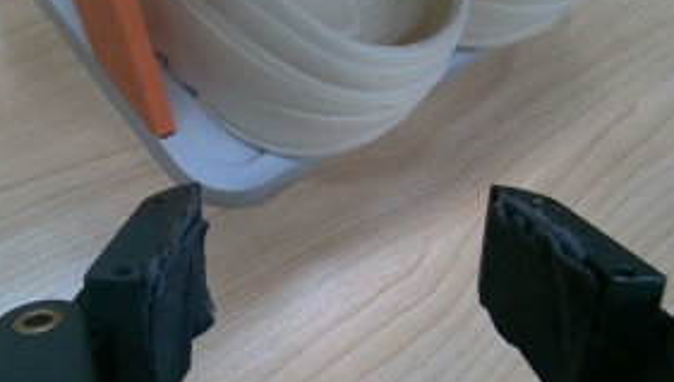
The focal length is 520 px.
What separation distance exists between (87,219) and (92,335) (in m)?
0.10

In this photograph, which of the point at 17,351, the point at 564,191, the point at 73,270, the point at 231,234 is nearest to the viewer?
the point at 17,351

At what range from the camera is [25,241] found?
0.484 feet

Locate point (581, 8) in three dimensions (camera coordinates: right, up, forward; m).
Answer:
(0.133, 0.100, 0.302)

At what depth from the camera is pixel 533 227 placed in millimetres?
91

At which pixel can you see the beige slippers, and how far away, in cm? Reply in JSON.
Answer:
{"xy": [313, 37], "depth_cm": 14.1}

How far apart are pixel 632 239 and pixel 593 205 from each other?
0.02 metres

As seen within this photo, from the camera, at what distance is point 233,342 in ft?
0.51

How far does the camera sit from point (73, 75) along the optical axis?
0.584 ft

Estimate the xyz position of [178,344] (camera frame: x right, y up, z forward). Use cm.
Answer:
(-2.6, -2.5, 8.2)

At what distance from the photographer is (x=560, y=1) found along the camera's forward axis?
21.5cm

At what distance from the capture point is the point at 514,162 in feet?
0.76

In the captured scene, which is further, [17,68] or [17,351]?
[17,68]

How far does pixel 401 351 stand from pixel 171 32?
0.13 m

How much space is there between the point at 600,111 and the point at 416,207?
0.12 m

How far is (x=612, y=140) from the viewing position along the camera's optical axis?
0.26 metres

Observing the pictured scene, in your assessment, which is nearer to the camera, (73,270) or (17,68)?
(73,270)

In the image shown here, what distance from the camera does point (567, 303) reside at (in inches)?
3.14
